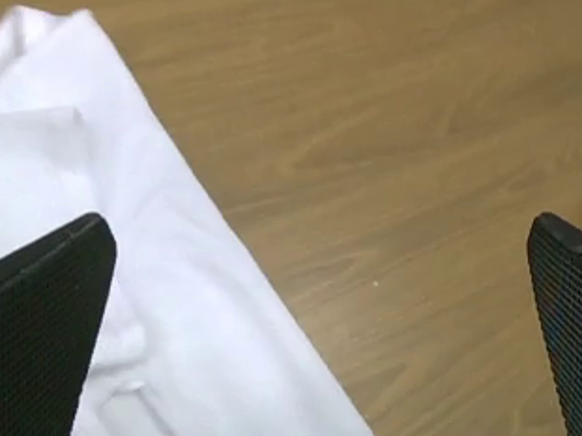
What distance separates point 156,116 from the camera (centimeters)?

I'd estimate 46.5 cm.

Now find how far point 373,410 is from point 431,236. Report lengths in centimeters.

About 12.6 cm, straight-line.

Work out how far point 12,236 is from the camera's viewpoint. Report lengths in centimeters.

I'd estimate 41.0 cm.

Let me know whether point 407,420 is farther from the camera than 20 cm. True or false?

True

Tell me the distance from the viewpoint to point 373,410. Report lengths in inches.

17.6 in from the camera.

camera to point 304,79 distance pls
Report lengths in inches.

About 20.3 in from the camera.

